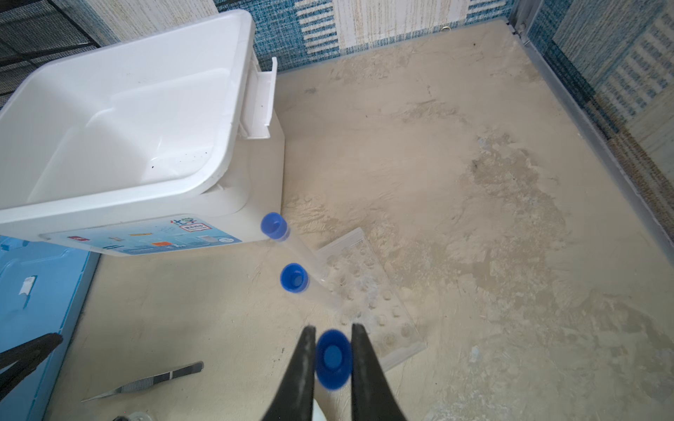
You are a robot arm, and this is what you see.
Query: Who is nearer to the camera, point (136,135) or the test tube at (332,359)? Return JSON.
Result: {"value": "test tube at (332,359)"}
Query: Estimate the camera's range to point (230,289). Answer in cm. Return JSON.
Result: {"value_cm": 32.0}
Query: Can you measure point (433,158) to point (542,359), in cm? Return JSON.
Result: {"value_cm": 24.2}
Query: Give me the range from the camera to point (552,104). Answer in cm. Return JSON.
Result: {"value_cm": 34.6}
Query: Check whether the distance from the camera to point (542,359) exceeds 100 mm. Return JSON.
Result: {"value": true}
